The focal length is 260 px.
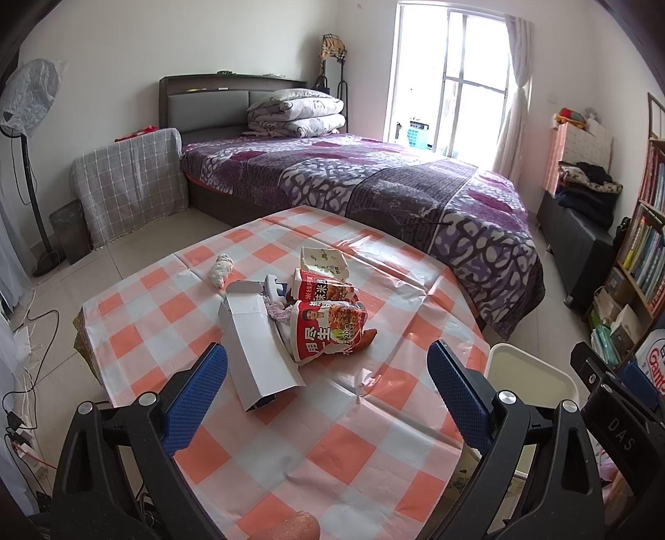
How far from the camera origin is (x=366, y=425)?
0.251 meters

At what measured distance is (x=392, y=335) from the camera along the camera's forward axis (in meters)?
0.367

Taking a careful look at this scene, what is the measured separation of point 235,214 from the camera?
1.104 m

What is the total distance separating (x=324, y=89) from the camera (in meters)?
2.086

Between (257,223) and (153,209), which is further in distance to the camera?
(153,209)

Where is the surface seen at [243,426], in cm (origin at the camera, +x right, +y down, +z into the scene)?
(-9.4, 16.9, 23.9)

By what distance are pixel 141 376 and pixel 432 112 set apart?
3012mm

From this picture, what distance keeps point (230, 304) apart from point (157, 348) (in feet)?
0.484

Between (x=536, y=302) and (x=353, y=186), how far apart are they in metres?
0.611

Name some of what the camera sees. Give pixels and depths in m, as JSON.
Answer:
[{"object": "counter", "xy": [358, 449], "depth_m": 0.228}, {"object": "red snack bag", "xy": [328, 335], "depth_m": 0.280}, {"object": "white carton", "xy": [256, 347], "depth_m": 0.266}, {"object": "pale tissue pack", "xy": [324, 263], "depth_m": 0.464}, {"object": "crumpled wad", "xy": [220, 270], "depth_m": 0.426}]

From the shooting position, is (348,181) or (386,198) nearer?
(386,198)

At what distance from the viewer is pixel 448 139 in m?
2.140

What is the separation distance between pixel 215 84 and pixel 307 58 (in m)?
1.170

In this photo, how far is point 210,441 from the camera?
216mm

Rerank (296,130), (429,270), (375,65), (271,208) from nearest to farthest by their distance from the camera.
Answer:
(429,270)
(271,208)
(296,130)
(375,65)

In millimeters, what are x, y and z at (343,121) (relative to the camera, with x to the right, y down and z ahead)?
(140, -1352, 1956)

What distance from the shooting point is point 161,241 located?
1.053 metres

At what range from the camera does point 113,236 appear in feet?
3.352
